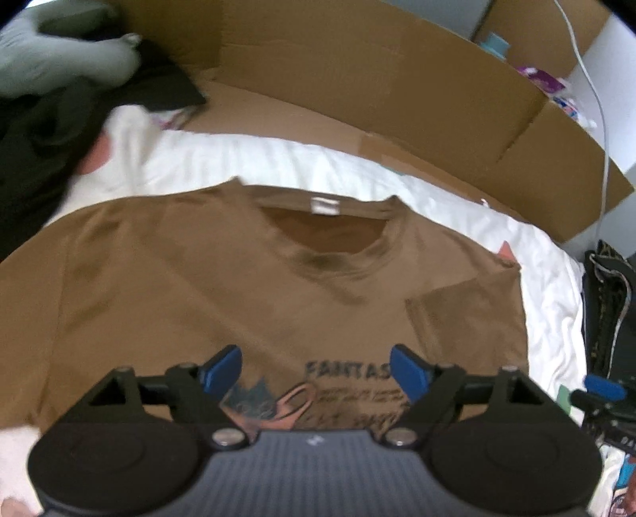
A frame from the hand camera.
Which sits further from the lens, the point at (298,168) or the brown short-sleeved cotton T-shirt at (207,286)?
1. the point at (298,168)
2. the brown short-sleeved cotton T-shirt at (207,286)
1
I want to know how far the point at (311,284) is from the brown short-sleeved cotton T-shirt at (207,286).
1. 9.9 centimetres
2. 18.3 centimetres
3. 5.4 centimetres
1
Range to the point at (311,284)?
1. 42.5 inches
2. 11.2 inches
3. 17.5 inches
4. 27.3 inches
2
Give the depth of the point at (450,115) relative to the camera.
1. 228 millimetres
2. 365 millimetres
2
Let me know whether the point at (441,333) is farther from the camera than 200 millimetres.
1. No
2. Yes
2
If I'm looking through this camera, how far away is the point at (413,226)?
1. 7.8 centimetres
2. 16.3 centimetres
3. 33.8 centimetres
3
